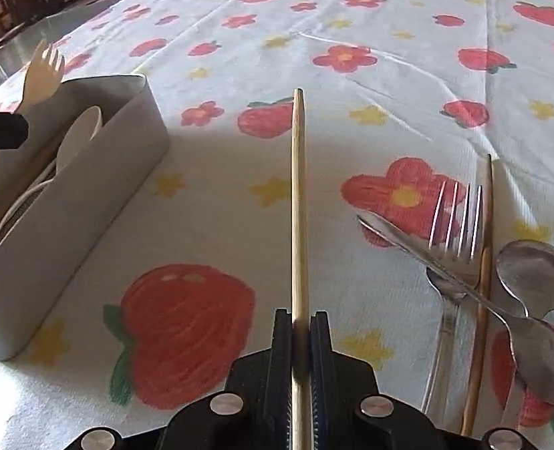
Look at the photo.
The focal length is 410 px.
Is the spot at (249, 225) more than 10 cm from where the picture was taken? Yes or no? Yes
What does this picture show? It shows a robot gripper with a slim wooden stick between its fingers, over a cloth printed with fruit and flowers, near some metal cutlery and a box of utensils.
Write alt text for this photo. A dark gripper holds a thin wooden stick above a patterned cloth, with cutlery lying to the right and a grey box to the left.
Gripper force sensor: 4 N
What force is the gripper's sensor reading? The gripper's force sensor reads 4 N.
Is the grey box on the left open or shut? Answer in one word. Open
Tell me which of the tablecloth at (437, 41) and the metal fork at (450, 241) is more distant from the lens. The tablecloth
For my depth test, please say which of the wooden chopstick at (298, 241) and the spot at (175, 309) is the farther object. The spot at (175, 309)
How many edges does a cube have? A cube has twelve edges.
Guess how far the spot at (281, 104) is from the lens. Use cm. Approx. 30.7 cm
